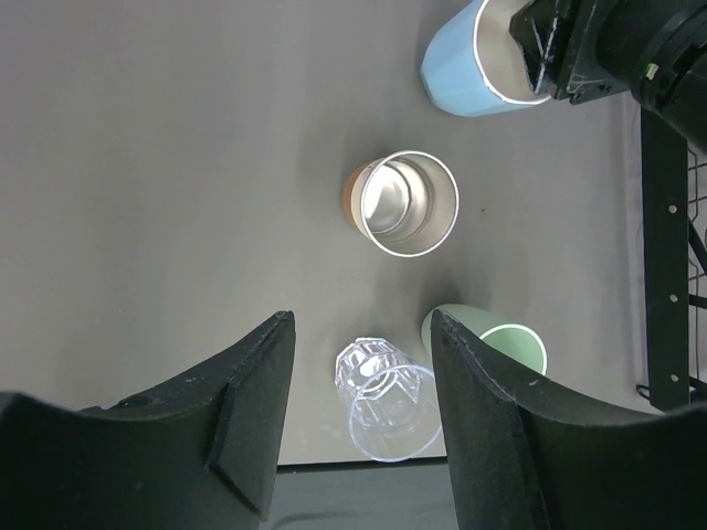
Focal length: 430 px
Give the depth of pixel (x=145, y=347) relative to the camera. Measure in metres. About 0.363 m
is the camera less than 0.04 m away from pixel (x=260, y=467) No
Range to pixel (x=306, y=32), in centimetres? About 35.0 cm
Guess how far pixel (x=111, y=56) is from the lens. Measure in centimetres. About 31.8 cm
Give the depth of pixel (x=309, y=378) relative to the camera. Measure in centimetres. About 40.9 cm
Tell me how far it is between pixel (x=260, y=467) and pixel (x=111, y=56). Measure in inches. About 13.3 in
